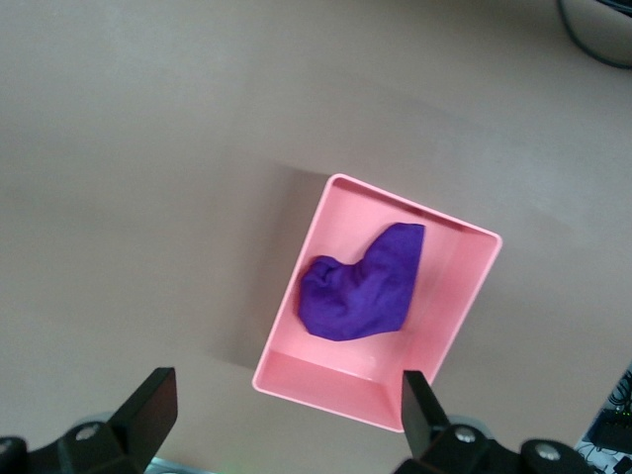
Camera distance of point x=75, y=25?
512 mm.
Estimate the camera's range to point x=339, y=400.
576 mm.
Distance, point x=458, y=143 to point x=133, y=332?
588 mm.
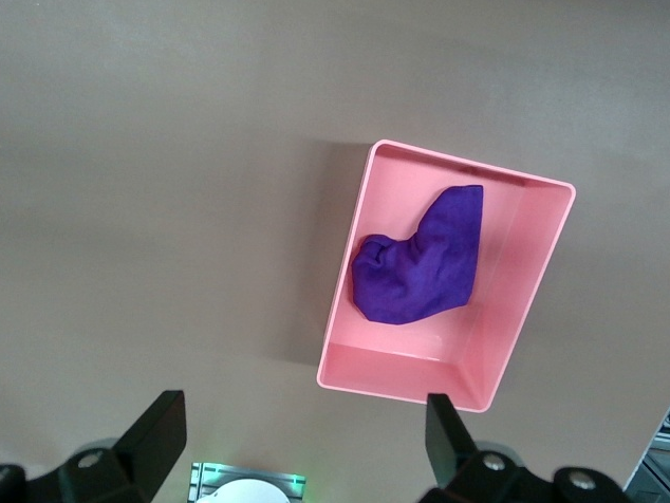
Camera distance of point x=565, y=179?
561 mm.
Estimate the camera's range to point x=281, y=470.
706 mm.
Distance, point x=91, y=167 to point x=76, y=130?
48 mm.
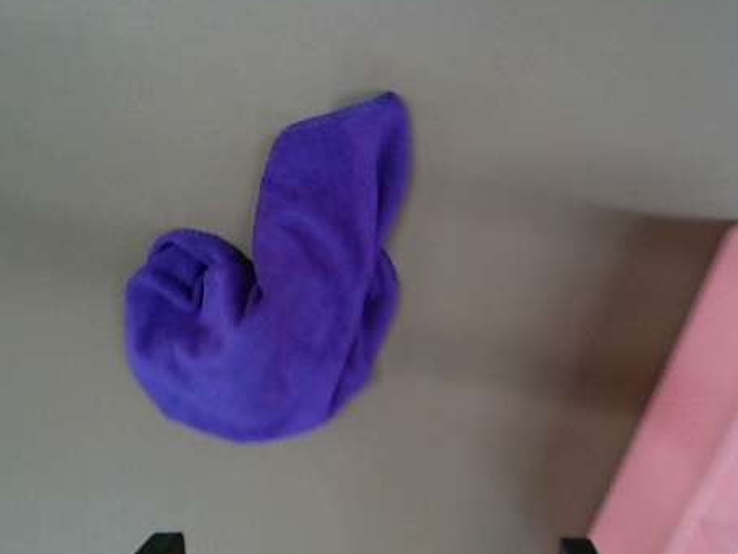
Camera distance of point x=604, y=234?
349 mm.
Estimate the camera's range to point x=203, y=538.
456 mm.
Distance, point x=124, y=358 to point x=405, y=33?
259 mm.
